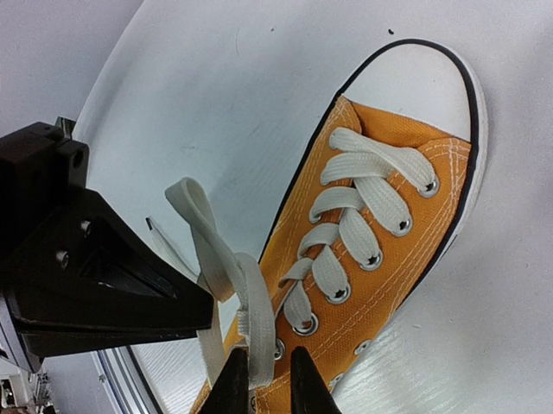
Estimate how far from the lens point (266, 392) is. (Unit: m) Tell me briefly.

Close to 0.102 m.

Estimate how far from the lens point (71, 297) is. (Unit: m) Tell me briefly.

Roughly 0.081 m from the viewpoint.

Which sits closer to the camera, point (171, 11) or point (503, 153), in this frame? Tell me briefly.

Point (503, 153), I think.

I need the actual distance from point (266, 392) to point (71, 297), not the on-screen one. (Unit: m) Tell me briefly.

Close to 0.081 m.

